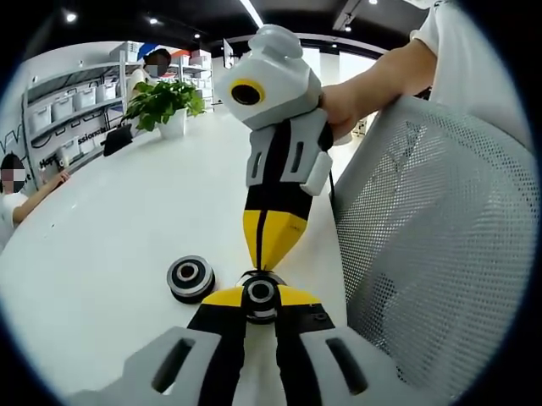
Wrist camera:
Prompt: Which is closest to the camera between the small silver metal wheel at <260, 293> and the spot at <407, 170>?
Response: small silver metal wheel at <260, 293>

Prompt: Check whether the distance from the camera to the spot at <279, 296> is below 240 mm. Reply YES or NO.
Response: YES

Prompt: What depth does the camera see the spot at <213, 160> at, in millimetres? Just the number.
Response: 398

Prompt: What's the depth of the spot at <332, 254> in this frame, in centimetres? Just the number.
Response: 17.4

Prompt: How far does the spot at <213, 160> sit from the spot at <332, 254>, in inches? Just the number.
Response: 13.2

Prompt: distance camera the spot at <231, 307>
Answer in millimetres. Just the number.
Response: 81

